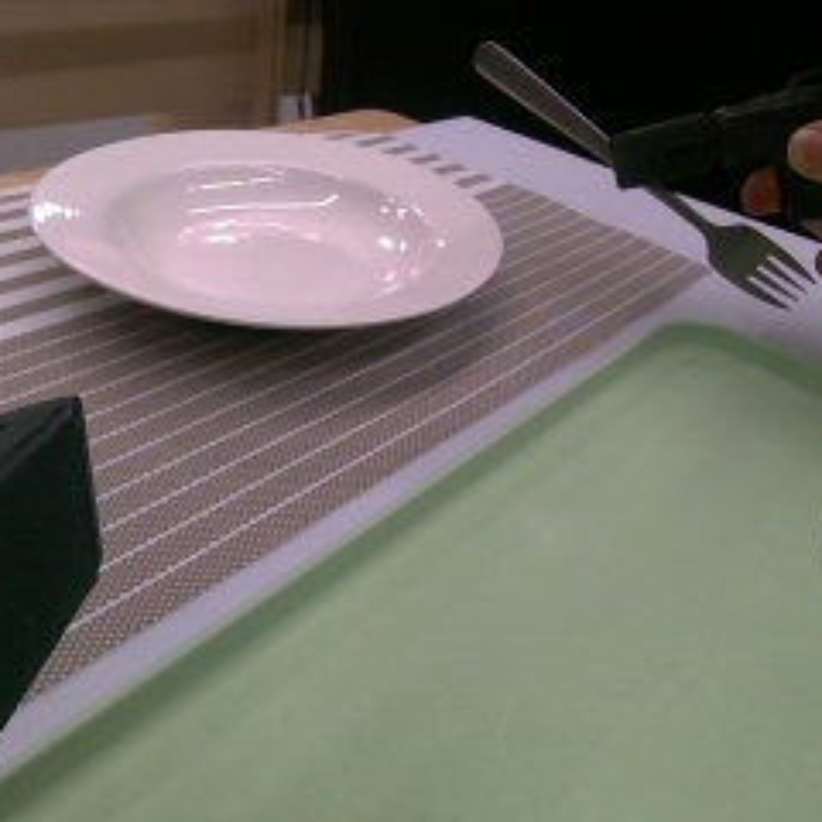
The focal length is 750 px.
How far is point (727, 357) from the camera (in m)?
0.354
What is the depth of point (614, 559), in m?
0.239
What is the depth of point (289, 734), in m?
0.178
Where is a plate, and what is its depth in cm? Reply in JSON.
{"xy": [265, 231], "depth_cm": 39.2}
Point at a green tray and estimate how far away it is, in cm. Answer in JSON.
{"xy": [583, 645], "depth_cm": 21.0}
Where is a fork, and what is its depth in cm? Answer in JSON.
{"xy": [758, 265], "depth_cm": 33.3}
